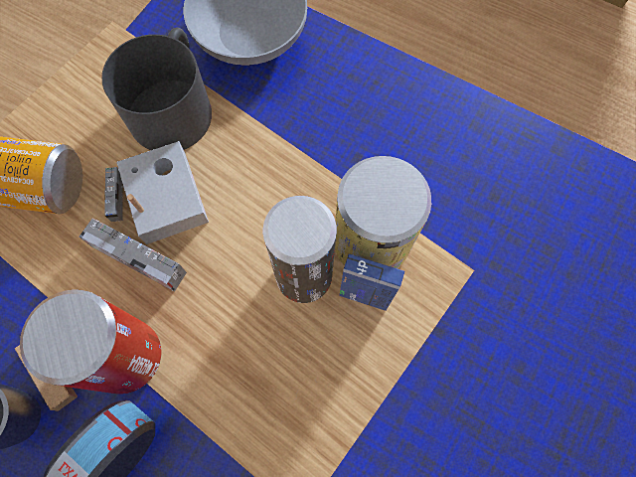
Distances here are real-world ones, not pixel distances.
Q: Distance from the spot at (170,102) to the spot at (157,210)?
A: Approximately 5.3 inches.
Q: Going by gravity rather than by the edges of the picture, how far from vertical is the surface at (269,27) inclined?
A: Approximately 90 degrees.
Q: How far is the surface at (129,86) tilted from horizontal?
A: Approximately 90 degrees.
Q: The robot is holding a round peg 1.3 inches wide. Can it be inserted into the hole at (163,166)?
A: No.
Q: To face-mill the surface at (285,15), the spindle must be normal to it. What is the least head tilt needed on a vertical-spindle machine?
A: Approximately 33 degrees.
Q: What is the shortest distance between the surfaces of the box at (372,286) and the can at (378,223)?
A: Approximately 0.4 inches.
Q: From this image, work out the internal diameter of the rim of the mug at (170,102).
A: Approximately 3.4 inches.
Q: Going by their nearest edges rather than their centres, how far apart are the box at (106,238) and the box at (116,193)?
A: Approximately 0.4 inches.
